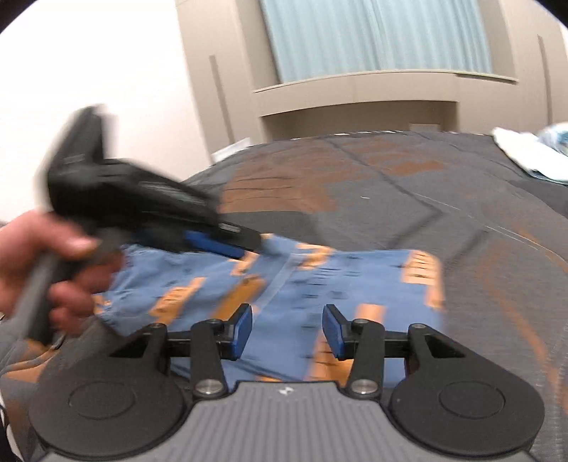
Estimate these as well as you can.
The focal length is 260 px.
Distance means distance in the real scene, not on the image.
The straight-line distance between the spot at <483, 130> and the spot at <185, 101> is 210.6cm.
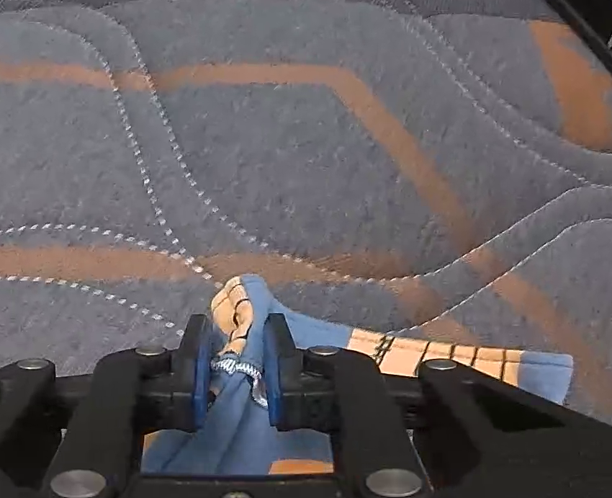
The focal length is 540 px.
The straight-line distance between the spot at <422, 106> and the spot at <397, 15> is 7.7cm.
